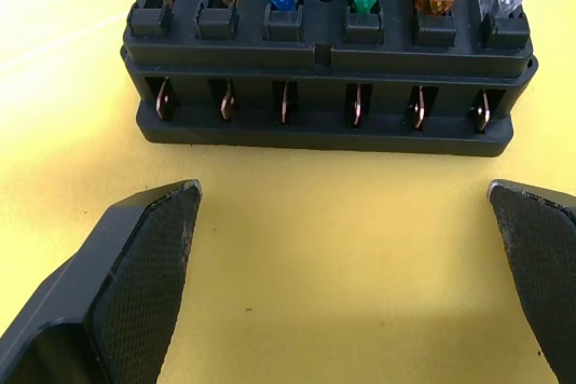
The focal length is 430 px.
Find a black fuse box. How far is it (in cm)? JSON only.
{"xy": [229, 69], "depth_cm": 9.7}
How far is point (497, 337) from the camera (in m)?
0.088
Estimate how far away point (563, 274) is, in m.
0.072
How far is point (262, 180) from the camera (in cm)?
10.9
